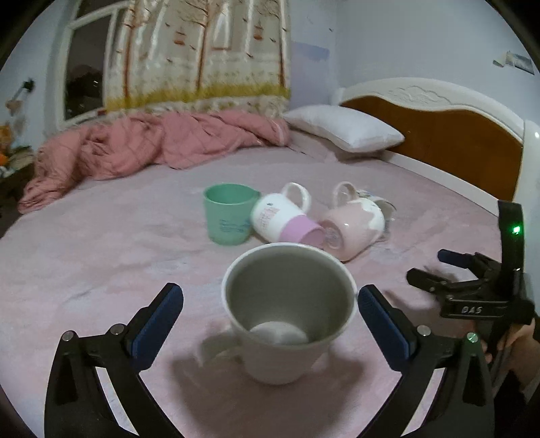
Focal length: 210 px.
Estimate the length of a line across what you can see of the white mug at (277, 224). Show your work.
True span ≈ 8.4 cm
Edge pixels: (257, 232), (306, 214)
Span in the image = √((306 - 257)² + (232 - 214)²) = 52 px
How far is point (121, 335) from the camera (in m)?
0.056
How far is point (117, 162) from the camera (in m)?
0.700
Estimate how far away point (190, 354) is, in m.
0.164
